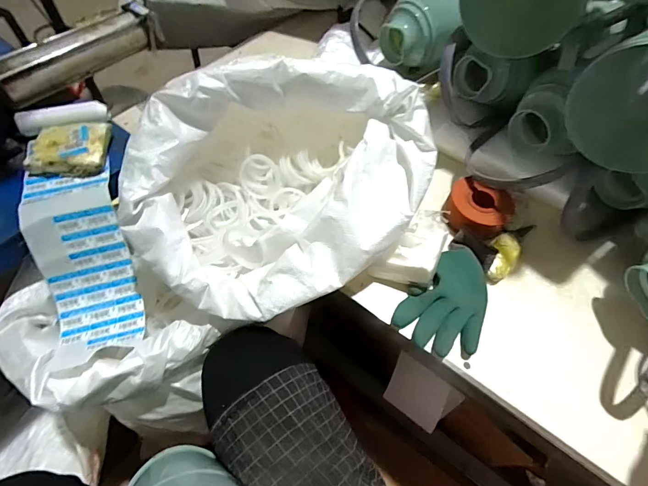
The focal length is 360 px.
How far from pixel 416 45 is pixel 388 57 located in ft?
0.232

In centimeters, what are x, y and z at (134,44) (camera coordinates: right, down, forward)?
(-33.9, -35.7, 64.2)

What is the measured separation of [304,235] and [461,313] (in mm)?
238

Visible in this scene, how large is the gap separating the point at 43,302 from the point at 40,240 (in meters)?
0.112

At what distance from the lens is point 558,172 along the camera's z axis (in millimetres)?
532

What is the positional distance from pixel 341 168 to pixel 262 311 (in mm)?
215

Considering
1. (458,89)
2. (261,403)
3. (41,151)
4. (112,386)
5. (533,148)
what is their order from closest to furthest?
(261,403) < (112,386) < (41,151) < (533,148) < (458,89)

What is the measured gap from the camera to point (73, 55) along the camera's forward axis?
59.4cm

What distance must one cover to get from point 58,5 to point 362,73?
1405mm

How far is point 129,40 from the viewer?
636 mm

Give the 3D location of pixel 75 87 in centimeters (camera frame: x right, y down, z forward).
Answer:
(-46.0, -28.8, 66.4)

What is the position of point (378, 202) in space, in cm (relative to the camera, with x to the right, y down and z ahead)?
(7.0, -5.1, 45.8)

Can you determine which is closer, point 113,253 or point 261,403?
point 261,403

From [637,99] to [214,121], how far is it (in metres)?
0.584

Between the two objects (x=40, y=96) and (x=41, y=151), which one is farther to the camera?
(x=40, y=96)

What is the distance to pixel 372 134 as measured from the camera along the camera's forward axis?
1.597 ft

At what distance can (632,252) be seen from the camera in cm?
60.2

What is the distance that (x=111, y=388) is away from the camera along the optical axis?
0.460 m

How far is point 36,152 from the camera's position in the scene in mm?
512

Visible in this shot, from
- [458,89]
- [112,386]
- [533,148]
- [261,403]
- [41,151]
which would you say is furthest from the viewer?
[458,89]

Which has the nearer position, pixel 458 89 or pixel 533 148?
pixel 533 148

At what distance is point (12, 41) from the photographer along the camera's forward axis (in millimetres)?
1669

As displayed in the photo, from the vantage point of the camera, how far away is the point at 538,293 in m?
0.543
